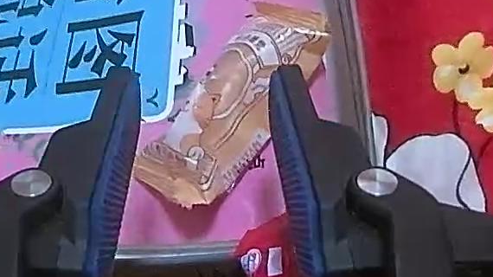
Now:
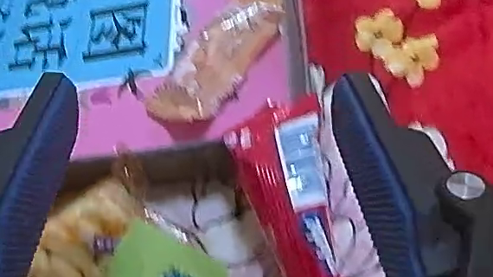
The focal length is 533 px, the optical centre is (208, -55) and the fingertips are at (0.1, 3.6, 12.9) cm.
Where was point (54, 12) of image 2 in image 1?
[26, 22]
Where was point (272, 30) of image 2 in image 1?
[312, 63]
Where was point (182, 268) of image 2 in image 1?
out of view
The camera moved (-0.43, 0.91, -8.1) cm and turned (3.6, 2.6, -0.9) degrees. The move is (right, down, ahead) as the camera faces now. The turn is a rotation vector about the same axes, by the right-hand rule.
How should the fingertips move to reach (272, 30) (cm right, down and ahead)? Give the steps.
Match in image 1: (312, 63)
Lens distortion: small
Without the rotation = (312, 63) rotated by (-3.6, -2.6, 0.9) degrees = (286, 99)
Shift in y = 99 - 30 = 69 px
Pixels from centre = 99 - (-55) = 154 px
Depth = (focal length * move down - pixels from centre * move ahead) / shift = (533 * 0.91 - 154 * (-8.1)) / 69 = (485.03 - (-1247.4)) / 69 = 1732.43 / 69 = 25.1 cm
Right of the camera = (x - centre x) * depth / focal length = (272 - 208) * 25.1 / 533 = 3.0 cm
Down from the camera = (y - centre y) * depth / focal length = (30 - (-55)) * 25.1 / 533 = 4.0 cm
Offset = (right, down, depth) - fingertips = (3.0, 4.0, 25.1) - (0.1, 3.6, 12.9) = (2.9, 0.4, 12.2) cm
Would closing now pinch that exact spot? no
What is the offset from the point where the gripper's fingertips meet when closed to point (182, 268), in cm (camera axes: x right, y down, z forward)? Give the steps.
Match in image 1: out of view, so can't triangulate
Depth by eye ~ 16.2 cm
Right of the camera ~ -0.9 cm
Down from the camera ~ 11.3 cm
Offset = (right, down, depth) - fingertips = (-0.9, 11.3, 16.2) - (0.1, 3.6, 12.9) = (-1.0, 7.7, 3.3) cm
Would closing now pinch that exact spot? no
